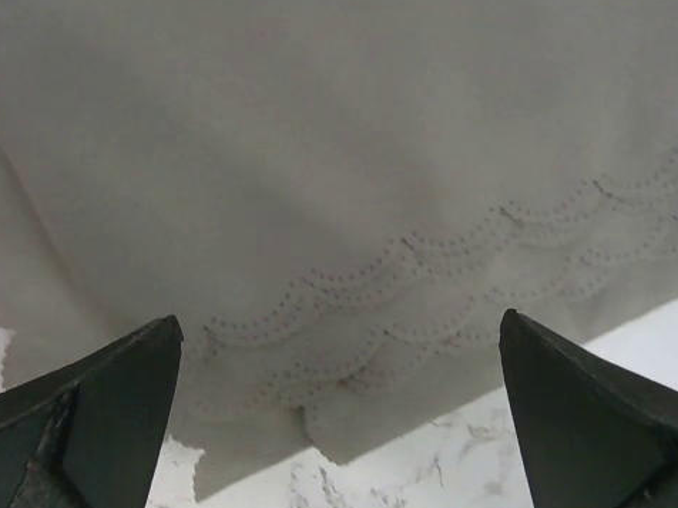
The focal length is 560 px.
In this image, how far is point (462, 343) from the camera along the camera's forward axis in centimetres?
20.2

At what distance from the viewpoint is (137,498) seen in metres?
0.12

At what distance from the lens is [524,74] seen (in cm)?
17.7

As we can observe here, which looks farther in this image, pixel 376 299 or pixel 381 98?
pixel 376 299

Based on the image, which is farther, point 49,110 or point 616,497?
point 49,110

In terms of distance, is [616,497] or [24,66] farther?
[24,66]

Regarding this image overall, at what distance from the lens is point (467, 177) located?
7.28 inches

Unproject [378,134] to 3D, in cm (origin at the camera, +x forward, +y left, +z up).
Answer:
(17.7, -1.2, 3.8)

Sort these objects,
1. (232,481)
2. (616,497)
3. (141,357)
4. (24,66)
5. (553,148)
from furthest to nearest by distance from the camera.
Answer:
1. (232,481)
2. (553,148)
3. (24,66)
4. (141,357)
5. (616,497)

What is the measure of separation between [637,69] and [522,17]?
0.144 ft

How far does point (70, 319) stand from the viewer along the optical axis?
7.31 inches

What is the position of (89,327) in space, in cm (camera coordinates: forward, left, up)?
(18.7, 8.4, -2.5)

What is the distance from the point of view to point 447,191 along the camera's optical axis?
186 millimetres

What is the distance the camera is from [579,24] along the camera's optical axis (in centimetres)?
17.5

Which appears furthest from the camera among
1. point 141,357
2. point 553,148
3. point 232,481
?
point 232,481

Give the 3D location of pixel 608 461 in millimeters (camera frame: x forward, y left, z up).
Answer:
(87, -43, -33)

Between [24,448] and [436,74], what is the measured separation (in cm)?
14.8

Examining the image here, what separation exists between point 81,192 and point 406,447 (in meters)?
0.15

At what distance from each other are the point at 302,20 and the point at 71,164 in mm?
82

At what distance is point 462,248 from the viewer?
0.19 m

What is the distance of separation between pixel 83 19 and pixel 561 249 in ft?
0.56

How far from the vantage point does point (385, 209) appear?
185 mm

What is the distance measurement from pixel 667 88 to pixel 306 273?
0.14 metres
